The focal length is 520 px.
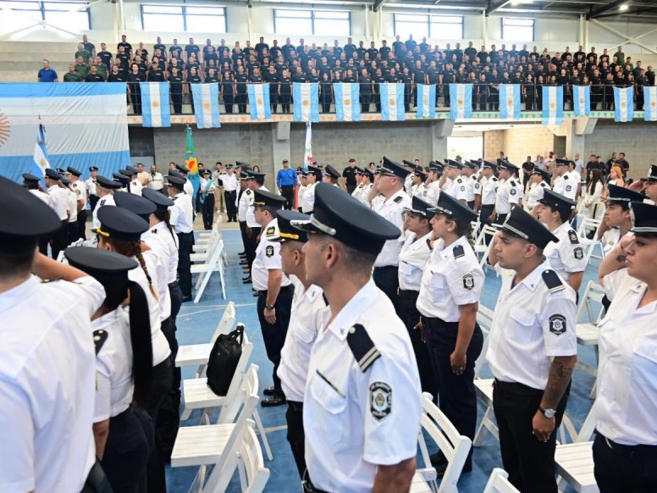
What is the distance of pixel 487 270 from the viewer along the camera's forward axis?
914 centimetres

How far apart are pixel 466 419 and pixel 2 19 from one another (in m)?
21.9

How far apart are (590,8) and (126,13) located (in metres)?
19.5

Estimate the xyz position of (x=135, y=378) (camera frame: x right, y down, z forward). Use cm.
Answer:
(-85, 58, 234)

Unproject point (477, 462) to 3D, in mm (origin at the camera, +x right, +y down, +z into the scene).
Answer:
(1053, 1526, 3630)

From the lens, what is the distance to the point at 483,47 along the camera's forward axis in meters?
19.2

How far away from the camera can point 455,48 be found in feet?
69.6

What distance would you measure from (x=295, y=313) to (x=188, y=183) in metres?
7.64

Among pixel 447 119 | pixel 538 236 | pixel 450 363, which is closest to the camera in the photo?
pixel 538 236

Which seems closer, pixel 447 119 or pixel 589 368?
pixel 589 368

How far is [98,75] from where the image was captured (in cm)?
1471

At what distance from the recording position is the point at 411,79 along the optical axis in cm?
1744

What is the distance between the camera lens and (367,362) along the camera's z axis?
4.84 ft

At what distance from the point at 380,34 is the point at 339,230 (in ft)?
70.4

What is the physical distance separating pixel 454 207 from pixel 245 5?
19281 mm

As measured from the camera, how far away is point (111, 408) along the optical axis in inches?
89.8

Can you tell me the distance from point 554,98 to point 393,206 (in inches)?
541

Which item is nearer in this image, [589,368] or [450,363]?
[450,363]

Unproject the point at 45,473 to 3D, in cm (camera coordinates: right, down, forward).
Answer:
(-77, 62, 147)

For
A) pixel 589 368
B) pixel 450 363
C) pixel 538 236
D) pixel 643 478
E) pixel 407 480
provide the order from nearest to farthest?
pixel 407 480, pixel 643 478, pixel 538 236, pixel 450 363, pixel 589 368

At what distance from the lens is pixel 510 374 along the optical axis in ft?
8.69

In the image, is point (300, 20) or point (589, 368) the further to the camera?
point (300, 20)

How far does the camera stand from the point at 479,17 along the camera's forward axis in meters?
21.9
